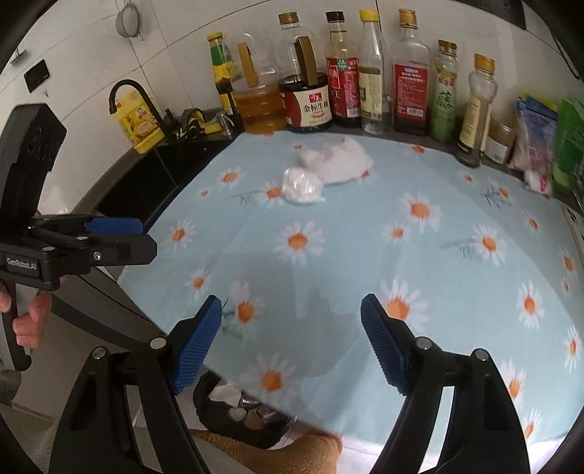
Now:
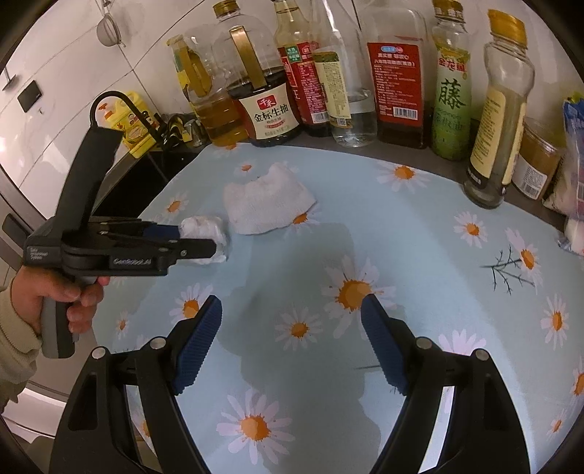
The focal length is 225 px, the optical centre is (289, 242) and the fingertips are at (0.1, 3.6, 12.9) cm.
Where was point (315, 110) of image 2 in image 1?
[350, 107]
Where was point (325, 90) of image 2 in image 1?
[365, 93]
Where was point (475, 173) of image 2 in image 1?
[463, 146]
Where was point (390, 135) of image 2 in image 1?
[401, 126]
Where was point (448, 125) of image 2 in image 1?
[442, 119]
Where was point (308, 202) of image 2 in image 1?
[370, 163]
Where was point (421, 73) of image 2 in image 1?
[427, 86]
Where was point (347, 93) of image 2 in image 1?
[381, 96]
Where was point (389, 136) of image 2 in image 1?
[401, 127]
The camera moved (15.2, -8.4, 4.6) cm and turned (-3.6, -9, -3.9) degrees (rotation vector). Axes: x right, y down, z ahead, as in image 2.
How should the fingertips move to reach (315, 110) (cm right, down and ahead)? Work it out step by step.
Same point in image 1: (350, 107)
Lens distortion: too large to triangulate
Depth by eye: about 27.6 cm
Right of the camera: about 3.7 cm
Down from the camera: about -18.6 cm
Offset = (right, down, depth) - fingertips = (3.7, -18.6, 27.6) - (0.1, 3.6, 12.9) = (3.6, -22.2, 14.7) cm
Between the fingers? no
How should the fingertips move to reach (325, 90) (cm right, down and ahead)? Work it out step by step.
Same point in image 1: (365, 93)
Lens distortion: too large to triangulate
Depth by eye: about 22.2 cm
Right of the camera: about 4.3 cm
Down from the camera: about -18.1 cm
Offset = (right, down, depth) - fingertips = (4.3, -18.1, 22.2) - (0.1, 3.6, 12.9) = (4.2, -21.7, 9.3) cm
Between the fingers? no
